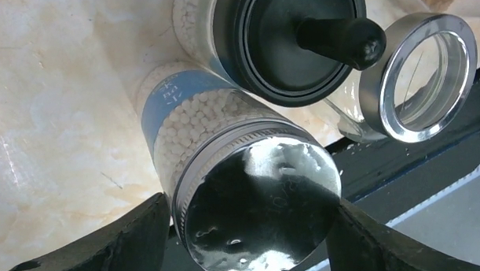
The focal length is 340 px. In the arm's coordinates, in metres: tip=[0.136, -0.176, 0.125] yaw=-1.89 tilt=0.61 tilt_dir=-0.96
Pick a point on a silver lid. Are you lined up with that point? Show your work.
Silver lid: pixel (257, 197)
Where the gripper would land, going straight down: (245, 197)
Error right in the image: about -0.008 m (measured in the arm's xy plane; from this camera angle, the point appears right of the landing spot)
Error up in the image: about 0.019 m
Image right, in the arm's axes = (cos(yaw), sin(yaw)) = (cos(-1.89), sin(-1.89)) = (-0.314, -0.949)
Image up, in the arm's axes = (-sin(yaw), cos(yaw)) = (0.949, -0.314)
Move = error right * image right + error up * image up = -0.008 * (-0.314, -0.949) + 0.019 * (0.949, -0.314) = (0.021, 0.002) m
Target = tip + move = (0.136, -0.176) + (0.021, 0.002) = (0.157, -0.174) m
Distance to move = sqrt(0.021^2 + 0.002^2) = 0.021 m
Lined up (within 0.02 m)? 0.021 >= 0.02, so no
